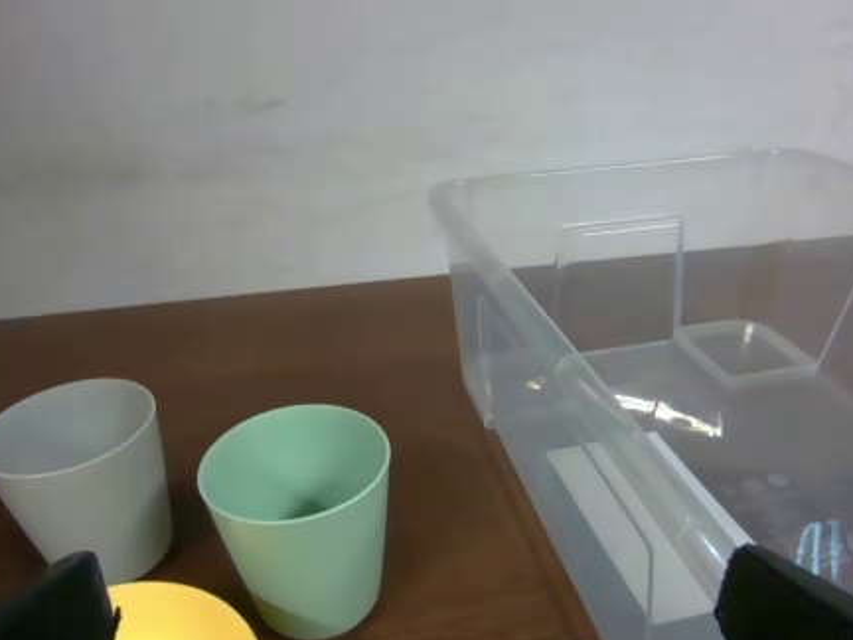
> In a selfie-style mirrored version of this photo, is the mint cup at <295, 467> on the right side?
yes
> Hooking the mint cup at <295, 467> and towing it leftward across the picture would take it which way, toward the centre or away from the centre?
away from the centre
